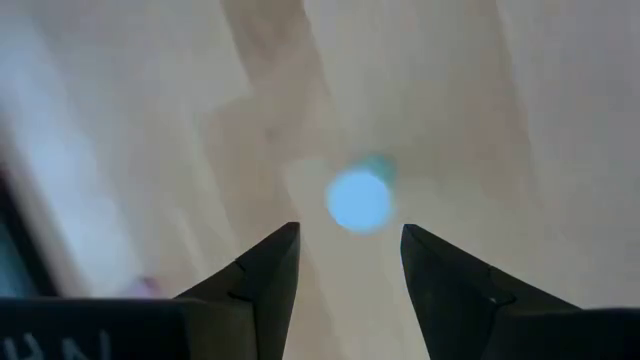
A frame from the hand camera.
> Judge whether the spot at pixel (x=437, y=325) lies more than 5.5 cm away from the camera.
Yes.
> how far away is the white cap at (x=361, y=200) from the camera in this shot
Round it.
It's 13 cm away.
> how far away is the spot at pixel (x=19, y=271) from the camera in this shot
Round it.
Its depth is about 27 cm.
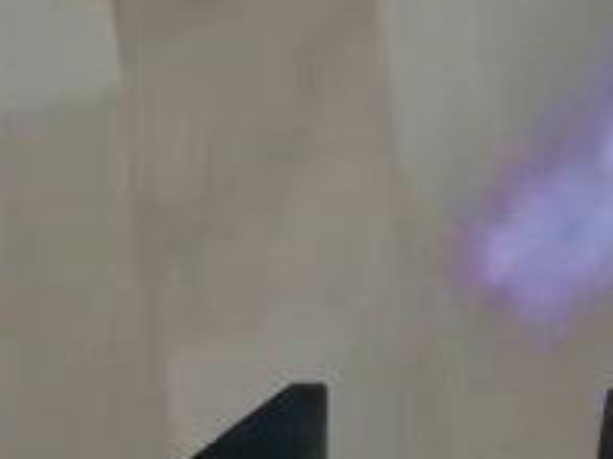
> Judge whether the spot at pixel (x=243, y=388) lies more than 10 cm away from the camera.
Yes.
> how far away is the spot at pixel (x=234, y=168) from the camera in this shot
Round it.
It's 18 cm away.
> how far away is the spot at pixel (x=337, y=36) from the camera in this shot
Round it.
Its depth is about 18 cm.
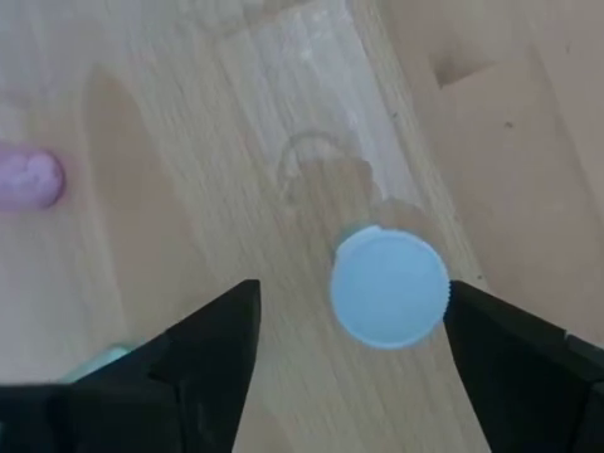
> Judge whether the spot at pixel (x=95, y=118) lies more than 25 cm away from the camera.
No.
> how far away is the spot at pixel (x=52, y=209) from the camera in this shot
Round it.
It's 16 cm away.
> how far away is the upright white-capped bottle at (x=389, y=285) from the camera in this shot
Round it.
Its depth is about 9 cm.
